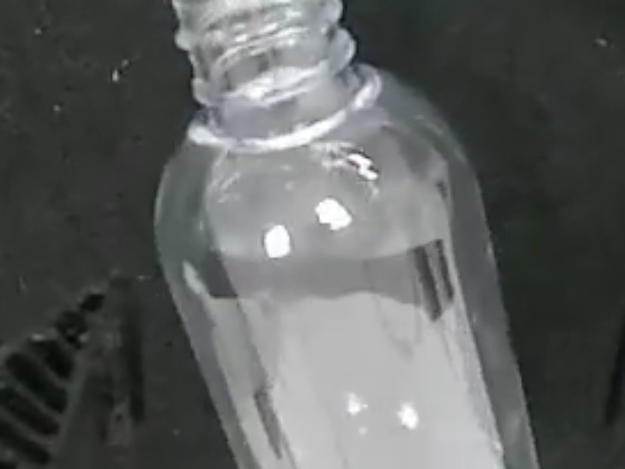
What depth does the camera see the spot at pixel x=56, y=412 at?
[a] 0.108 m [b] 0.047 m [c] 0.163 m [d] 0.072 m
a
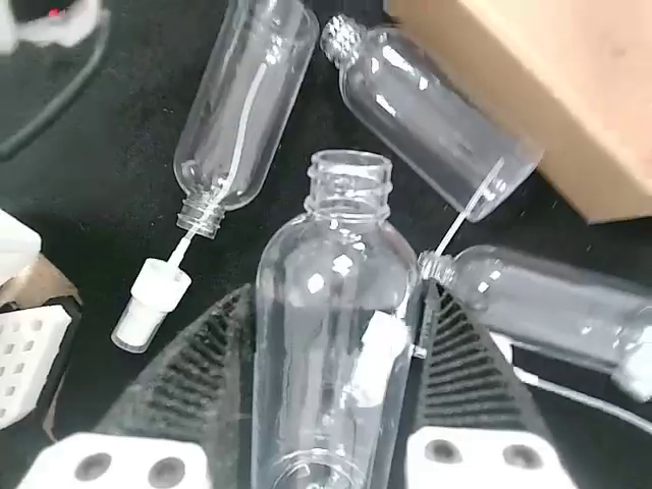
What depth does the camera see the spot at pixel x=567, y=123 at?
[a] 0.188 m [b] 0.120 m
a
